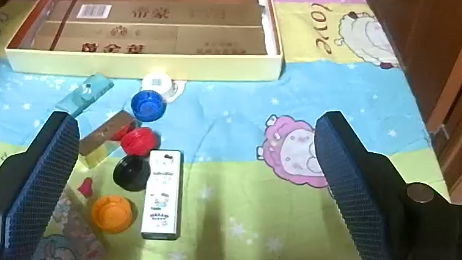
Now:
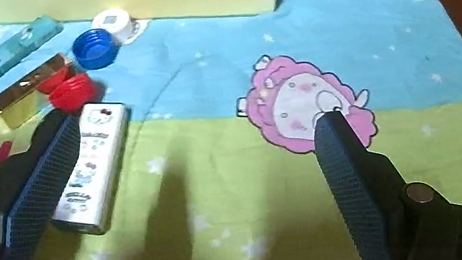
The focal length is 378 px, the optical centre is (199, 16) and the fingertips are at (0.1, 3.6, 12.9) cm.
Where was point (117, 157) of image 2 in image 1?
[179, 188]
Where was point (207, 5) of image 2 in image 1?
[228, 73]
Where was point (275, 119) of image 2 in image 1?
[282, 161]
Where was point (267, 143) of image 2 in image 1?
[278, 177]
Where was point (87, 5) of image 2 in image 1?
[133, 67]
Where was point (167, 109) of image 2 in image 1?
[208, 154]
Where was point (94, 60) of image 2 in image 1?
[148, 114]
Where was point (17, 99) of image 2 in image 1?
[97, 146]
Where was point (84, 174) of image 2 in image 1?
[160, 200]
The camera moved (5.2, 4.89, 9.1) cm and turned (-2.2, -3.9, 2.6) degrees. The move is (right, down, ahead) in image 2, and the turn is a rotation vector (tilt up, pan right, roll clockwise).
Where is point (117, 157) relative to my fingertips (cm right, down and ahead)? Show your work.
Same point in image 1: (179, 188)
Lens distortion: large, but it mostly cancels out here
Corrected for the turn = (179, 188) rotated by (2.2, 3.9, -2.6) degrees = (212, 171)
Disparity in x = 212 - 117 = 95 px
Pixels from centre = 212 - 199 = 13 px
Depth = (focal length * move right - pixels from centre * move ahead) / disparity = (378 * 5.2 - 13 * 9.1) / 95 = (1965.6 - 118.3) / 95 = 1847.3 / 95 = 19.4 cm
Right of the camera ≈ -4.6 cm
Down from the camera ≈ 7.8 cm
Offset = (right, down, depth) - fingertips = (-4.6, 7.8, 19.4) - (0.1, 3.6, 12.9) = (-4.7, 4.2, 6.5) cm
Between the fingers? no
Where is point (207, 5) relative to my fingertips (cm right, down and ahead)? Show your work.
Same point in image 1: (228, 73)
Lens distortion: small
Corrected for the turn = (228, 73) rotated by (2.2, 3.9, -2.6) degrees = (256, 57)
Disparity in y = 57 - 5 = 52 px
Pixels from centre = 57 - 16 = 41 px
Depth = (focal length * move down - pixels from centre * move ahead) / disparity = (378 * 4.89 - 41 * 9.1) / 52 = (1848.42 - 373.1) / 52 = 1475.32 / 52 = 28.4 cm
Right of the camera = (x - centre x) * depth / focal length = (207 - 199) * 28.4 / 378 = 0.6 cm
Down from the camera = (y - centre y) * depth / focal length = (5 - 16) * 28.4 / 378 = -0.8 cm
Offset = (right, down, depth) - fingertips = (0.6, -0.8, 28.4) - (0.1, 3.6, 12.9) = (0.5, -4.4, 15.5) cm
Between the fingers? no
